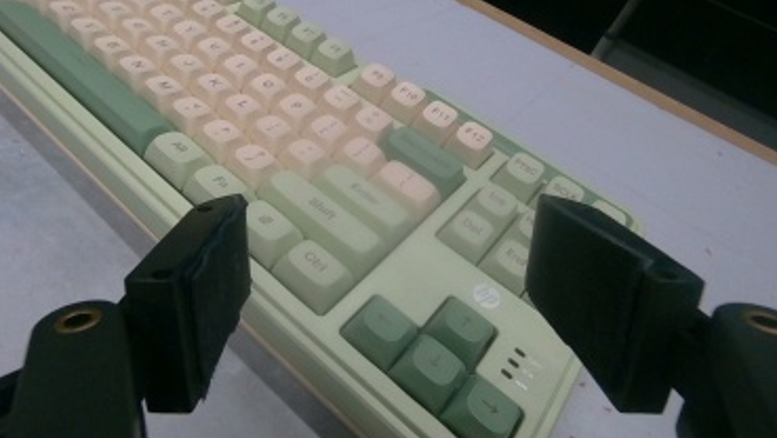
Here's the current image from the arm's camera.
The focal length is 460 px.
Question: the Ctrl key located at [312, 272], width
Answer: 2.2cm

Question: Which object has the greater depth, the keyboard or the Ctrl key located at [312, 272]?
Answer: The keyboard

